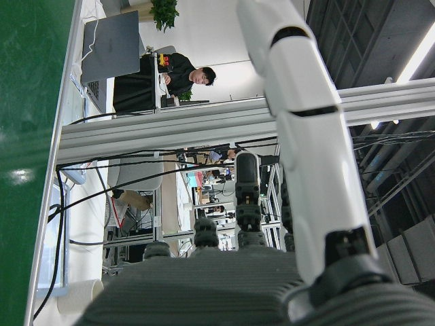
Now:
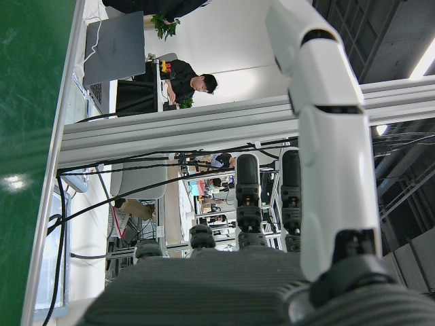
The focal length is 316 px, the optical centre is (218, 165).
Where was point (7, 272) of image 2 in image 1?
[18, 246]
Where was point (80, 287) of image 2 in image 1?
[79, 270]
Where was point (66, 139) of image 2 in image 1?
[66, 138]
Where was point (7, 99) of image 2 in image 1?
[17, 114]
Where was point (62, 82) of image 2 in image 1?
[60, 94]
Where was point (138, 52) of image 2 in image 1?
[134, 51]
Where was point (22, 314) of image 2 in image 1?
[30, 278]
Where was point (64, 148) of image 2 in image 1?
[63, 146]
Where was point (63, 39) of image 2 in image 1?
[60, 56]
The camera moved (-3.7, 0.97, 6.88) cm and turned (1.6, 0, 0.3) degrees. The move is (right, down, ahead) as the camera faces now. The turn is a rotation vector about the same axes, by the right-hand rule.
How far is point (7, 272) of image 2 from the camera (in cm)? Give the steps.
Match in image 1: (18, 246)
Lens distortion: small
Corrected for the turn = (18, 246) rotated by (-1.6, 0, -0.3) degrees = (17, 257)
Disparity in y = 257 - 272 = -15 px
Pixels from centre = 257 - 165 = 92 px
Depth = (focal length · move down - pixels from centre · move ahead) / disparity = (316 · 0.97 - 92 · 6.88) / (-15) = (306.52 - 632.96) / (-15) = -326.44 / (-15) = 21.8 cm
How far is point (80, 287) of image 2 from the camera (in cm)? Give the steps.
Match in image 1: (79, 270)
Lens distortion: small
Corrected for the turn = (79, 270) rotated by (-1.6, 0, -0.3) degrees = (78, 281)
Disparity in y = 281 - 287 = -6 px, too small to triangulate
Estimated depth ≈ 88.4 cm
